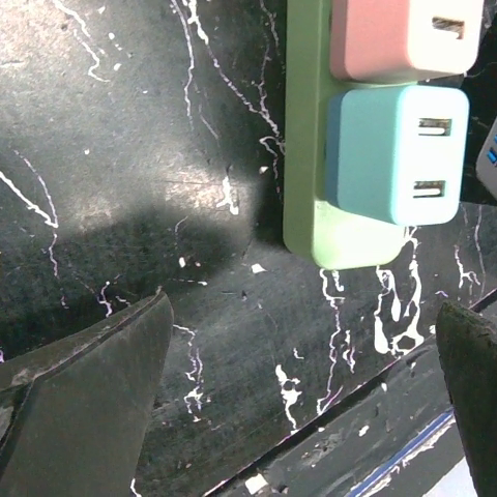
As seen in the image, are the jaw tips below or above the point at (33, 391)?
Above
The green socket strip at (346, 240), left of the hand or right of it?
Right
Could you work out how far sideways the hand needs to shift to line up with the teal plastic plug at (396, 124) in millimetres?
28 millimetres to the right
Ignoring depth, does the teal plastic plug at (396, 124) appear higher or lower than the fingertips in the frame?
Higher
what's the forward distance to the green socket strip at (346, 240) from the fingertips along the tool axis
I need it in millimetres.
37 millimetres
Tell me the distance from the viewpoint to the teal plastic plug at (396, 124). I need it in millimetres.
126 millimetres
